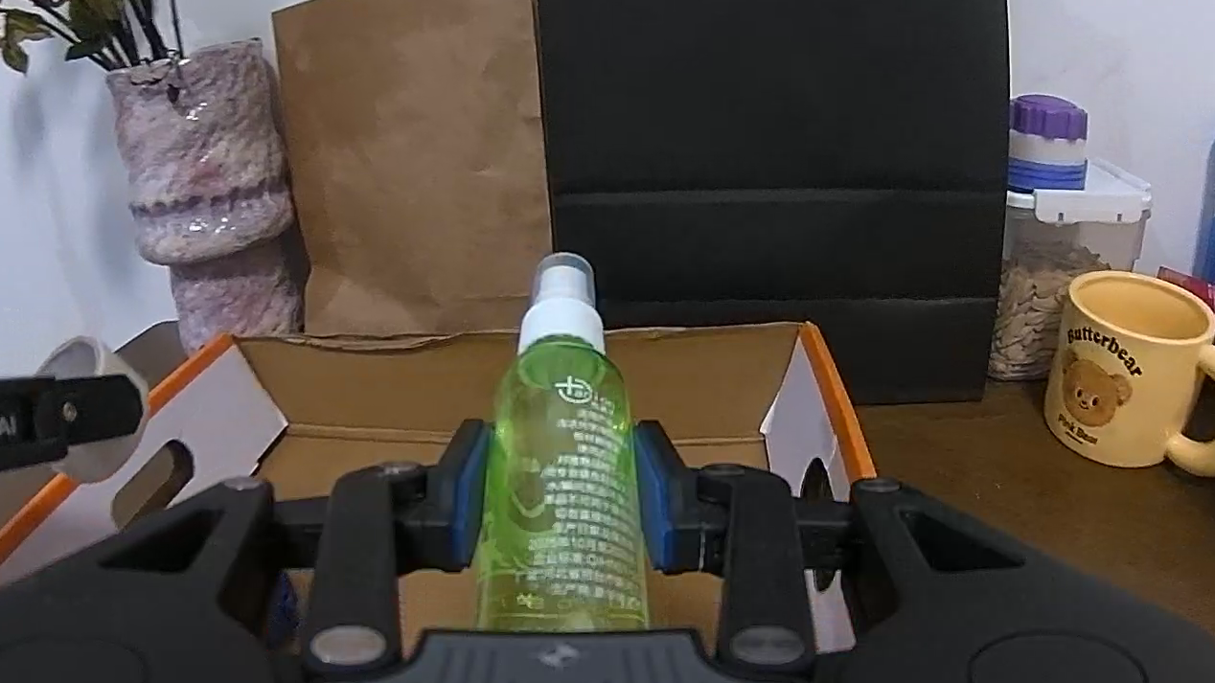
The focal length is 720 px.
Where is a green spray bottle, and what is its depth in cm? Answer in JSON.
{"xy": [561, 547], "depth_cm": 10.7}
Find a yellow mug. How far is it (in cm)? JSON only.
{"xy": [1136, 352], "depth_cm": 27.1}
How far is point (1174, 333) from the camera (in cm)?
30.2
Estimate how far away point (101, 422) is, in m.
0.16
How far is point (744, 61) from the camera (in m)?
0.36
